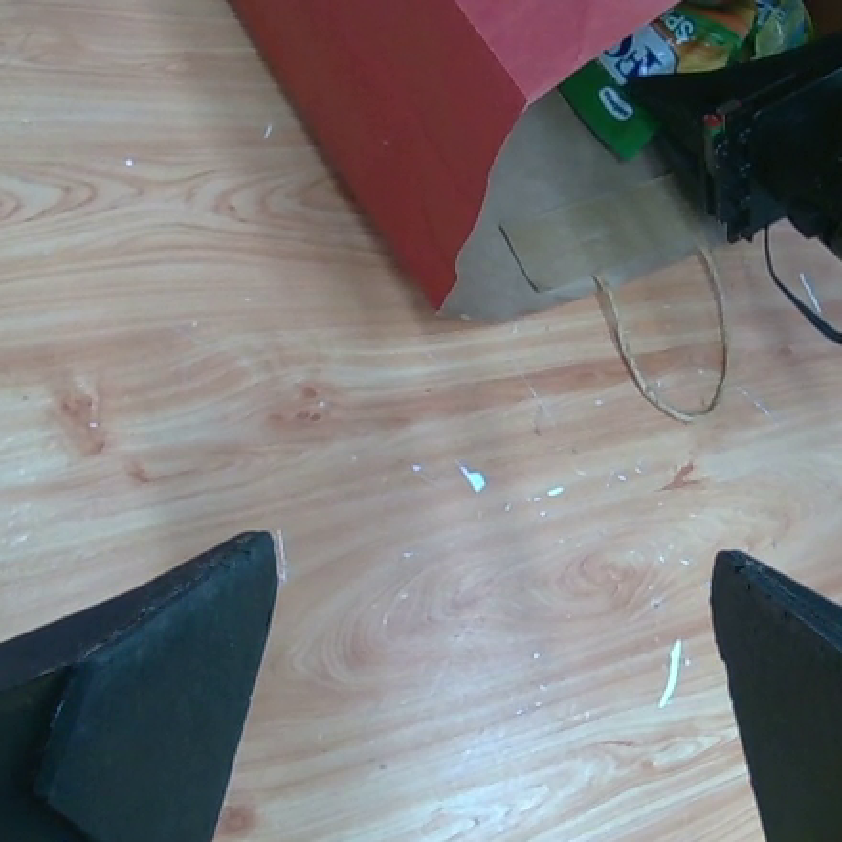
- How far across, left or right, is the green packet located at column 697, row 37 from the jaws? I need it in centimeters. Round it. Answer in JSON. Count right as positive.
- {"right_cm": 10}
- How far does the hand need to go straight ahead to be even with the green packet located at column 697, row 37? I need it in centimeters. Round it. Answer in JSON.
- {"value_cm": 36}
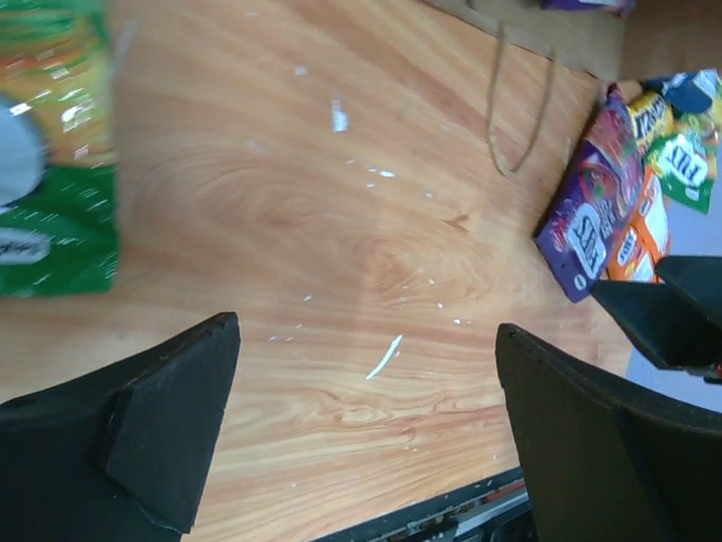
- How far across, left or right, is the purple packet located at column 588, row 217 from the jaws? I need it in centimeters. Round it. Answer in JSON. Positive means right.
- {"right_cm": 18}
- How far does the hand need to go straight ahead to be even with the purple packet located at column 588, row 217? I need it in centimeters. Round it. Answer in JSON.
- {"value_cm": 20}
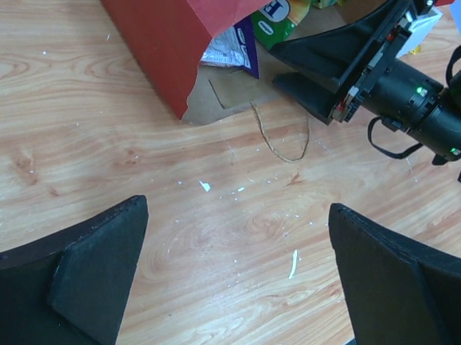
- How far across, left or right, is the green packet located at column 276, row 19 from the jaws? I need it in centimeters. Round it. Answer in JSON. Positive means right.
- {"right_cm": 4}
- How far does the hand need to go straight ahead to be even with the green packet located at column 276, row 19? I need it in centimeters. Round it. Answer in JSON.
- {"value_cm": 33}
